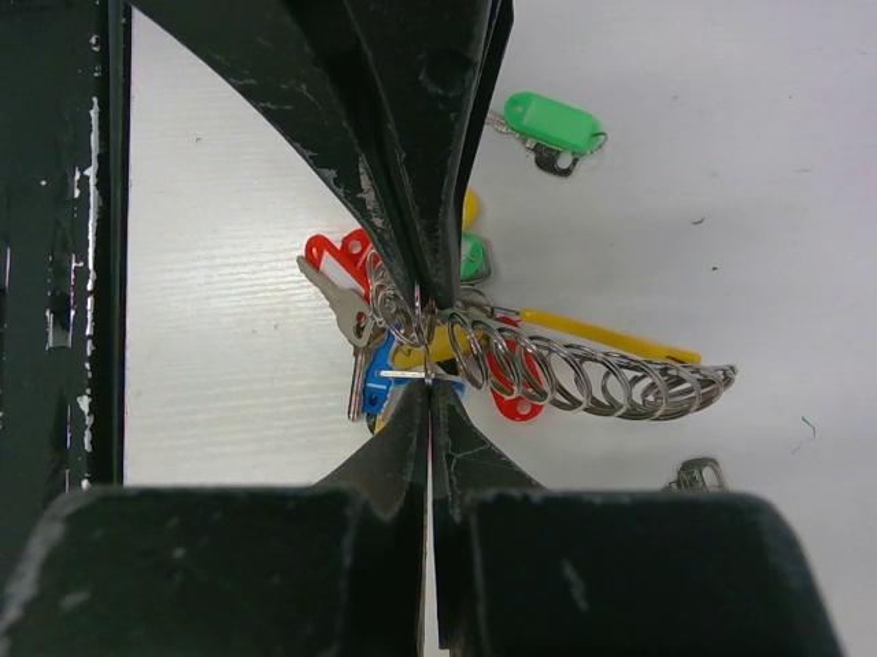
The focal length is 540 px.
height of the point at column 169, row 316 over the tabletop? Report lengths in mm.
0
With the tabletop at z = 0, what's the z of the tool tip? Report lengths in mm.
89
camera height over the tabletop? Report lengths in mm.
239
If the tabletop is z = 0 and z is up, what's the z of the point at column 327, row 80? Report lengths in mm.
163
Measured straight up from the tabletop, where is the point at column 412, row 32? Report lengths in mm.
174
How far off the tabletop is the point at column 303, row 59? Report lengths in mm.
168
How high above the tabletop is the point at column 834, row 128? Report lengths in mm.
0
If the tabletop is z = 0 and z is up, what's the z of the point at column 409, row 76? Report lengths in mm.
166
